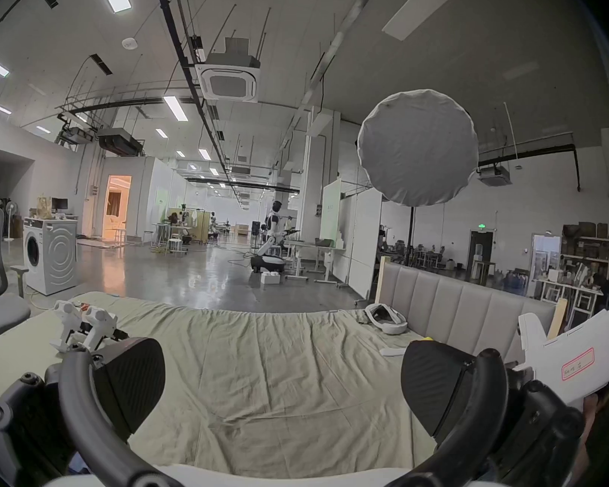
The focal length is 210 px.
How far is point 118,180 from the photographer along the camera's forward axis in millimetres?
5293

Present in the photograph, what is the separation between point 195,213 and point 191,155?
8.159ft

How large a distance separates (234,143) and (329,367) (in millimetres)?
8650

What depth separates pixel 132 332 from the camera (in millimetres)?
653

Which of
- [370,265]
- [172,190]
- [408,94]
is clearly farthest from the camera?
[172,190]

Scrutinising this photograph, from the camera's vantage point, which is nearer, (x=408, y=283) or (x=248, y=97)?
(x=408, y=283)

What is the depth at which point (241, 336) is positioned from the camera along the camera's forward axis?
0.872 m

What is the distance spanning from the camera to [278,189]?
746.7 cm

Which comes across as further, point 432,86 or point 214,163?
point 214,163

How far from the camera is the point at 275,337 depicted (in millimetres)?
923

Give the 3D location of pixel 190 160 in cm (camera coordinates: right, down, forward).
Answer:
(-439.8, -327.0, 710.6)

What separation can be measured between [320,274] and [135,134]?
7.625m

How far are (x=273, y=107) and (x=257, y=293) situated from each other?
19.826ft

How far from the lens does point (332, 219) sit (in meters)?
4.506

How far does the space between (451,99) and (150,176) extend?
7723 millimetres

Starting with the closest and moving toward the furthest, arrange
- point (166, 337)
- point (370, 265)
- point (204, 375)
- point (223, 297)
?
point (204, 375) < point (166, 337) < point (223, 297) < point (370, 265)

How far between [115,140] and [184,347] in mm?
7183

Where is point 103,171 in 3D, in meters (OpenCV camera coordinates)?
(-6.855, -2.470, 4.806)

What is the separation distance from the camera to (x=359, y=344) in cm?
92.7

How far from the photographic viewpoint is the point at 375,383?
2.092ft

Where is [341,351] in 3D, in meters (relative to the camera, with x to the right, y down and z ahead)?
(0.168, 0.468, 0.847)

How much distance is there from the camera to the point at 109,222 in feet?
16.897

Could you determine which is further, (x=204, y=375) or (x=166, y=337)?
(x=166, y=337)
